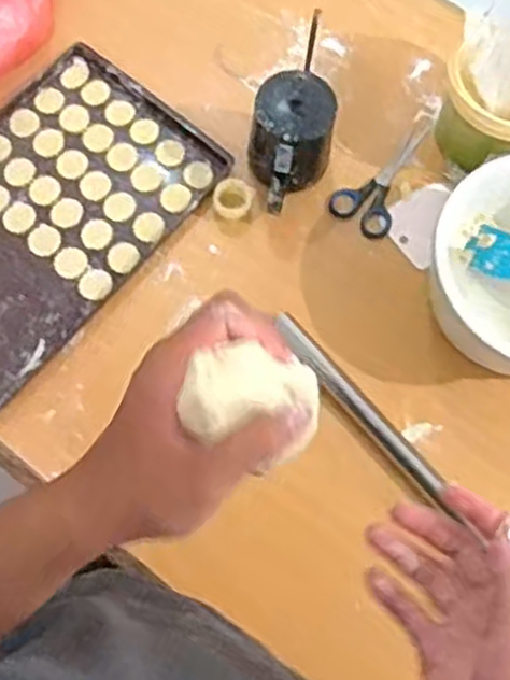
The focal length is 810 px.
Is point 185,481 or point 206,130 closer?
point 185,481

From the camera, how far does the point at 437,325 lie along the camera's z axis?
84.5 centimetres

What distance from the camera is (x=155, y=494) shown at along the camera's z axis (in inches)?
14.84

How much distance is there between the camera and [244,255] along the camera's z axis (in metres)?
0.86

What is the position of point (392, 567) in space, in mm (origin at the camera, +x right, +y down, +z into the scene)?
(80, 132, 489)

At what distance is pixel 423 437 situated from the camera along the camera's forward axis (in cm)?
81.6

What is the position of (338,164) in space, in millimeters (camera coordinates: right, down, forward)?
(93, -197, 890)

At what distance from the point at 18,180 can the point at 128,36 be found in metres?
0.22

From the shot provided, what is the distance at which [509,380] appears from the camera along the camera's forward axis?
0.83 meters

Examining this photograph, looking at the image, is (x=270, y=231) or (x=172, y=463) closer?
(x=172, y=463)

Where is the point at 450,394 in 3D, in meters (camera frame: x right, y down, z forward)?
(0.198, 0.054, 0.833)

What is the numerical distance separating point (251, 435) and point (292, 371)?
0.03 meters

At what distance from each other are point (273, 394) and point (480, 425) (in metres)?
0.52

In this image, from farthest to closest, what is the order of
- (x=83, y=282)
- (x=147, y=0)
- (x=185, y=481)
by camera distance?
(x=147, y=0)
(x=83, y=282)
(x=185, y=481)

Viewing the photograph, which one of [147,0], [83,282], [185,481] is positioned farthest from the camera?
[147,0]

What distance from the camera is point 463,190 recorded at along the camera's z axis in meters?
0.76

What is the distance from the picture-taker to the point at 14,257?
0.84m

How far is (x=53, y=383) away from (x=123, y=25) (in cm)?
43.3

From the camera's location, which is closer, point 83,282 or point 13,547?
point 13,547

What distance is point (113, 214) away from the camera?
0.86 m

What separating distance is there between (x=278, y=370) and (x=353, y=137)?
1.944 ft

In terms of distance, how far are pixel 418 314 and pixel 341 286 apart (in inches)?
3.37

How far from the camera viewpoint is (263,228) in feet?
2.84
